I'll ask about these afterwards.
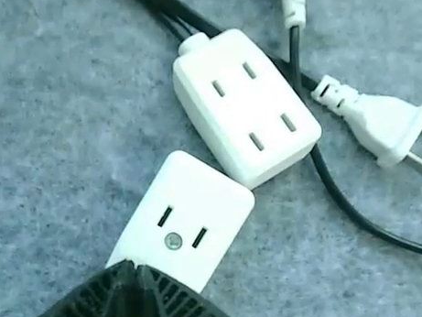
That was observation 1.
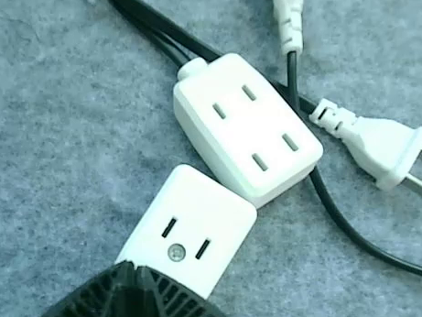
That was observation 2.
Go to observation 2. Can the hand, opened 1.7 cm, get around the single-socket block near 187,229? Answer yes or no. No.
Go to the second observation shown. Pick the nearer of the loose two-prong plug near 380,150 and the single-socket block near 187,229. The single-socket block is closest.
